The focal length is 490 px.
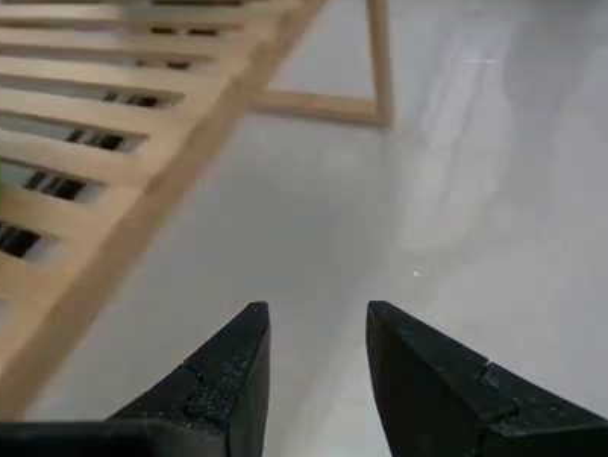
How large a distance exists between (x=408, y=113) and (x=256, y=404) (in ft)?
1.37

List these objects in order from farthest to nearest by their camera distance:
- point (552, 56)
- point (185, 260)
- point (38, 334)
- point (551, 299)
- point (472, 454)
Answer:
point (552, 56) > point (185, 260) > point (551, 299) > point (38, 334) > point (472, 454)

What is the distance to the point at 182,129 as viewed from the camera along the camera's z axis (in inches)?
7.68

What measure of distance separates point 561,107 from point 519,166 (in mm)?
83

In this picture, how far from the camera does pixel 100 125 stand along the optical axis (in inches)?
8.17

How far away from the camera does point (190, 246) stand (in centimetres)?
39.9

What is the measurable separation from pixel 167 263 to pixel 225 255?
0.05m

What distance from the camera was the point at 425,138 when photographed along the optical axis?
436mm

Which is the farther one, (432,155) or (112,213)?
(432,155)

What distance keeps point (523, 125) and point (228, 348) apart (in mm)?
411

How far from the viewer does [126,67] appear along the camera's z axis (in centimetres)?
23.7

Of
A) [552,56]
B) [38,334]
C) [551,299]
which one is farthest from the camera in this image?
[552,56]

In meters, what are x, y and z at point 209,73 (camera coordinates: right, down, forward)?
(-0.043, -0.070, 0.220)

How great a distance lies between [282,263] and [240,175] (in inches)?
4.54

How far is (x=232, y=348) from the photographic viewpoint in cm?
8.0

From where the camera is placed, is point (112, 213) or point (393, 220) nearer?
point (112, 213)

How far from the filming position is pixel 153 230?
18.1cm

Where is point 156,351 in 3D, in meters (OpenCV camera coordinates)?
(-0.104, 0.087, 0.338)

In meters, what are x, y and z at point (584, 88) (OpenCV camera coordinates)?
(0.243, -0.121, 0.442)

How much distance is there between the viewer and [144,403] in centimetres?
6.2

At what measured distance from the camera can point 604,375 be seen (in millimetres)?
280

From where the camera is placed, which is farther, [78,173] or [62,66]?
[62,66]

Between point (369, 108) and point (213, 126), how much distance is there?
0.28 m
